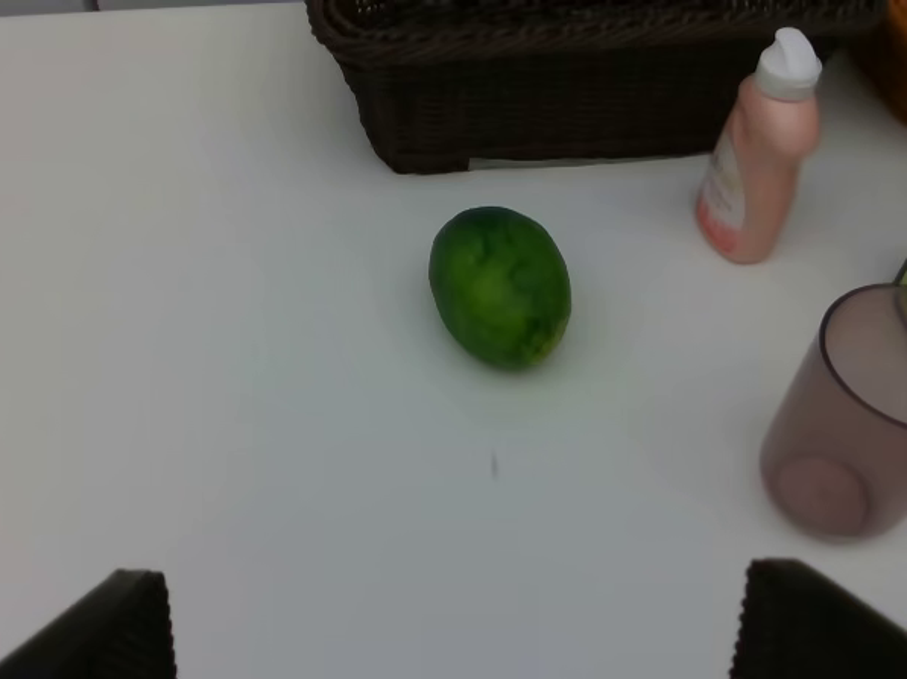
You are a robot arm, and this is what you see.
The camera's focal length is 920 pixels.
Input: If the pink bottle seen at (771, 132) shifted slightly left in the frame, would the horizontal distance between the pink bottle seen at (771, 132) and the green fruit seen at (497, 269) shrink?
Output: Yes.
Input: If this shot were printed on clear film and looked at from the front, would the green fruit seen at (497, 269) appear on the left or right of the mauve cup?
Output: Left.
